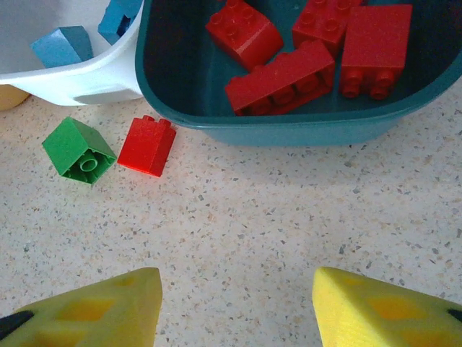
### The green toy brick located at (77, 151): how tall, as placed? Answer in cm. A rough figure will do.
3 cm

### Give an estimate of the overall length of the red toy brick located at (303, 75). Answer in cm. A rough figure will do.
6 cm

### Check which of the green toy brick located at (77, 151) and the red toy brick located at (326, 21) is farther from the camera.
the green toy brick

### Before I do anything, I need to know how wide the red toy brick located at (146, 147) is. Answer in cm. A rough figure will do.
3 cm

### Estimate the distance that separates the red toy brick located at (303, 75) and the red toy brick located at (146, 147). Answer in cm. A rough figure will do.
12 cm

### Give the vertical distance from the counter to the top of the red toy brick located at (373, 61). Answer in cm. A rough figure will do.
3 cm

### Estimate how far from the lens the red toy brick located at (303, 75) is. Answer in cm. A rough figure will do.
16 cm

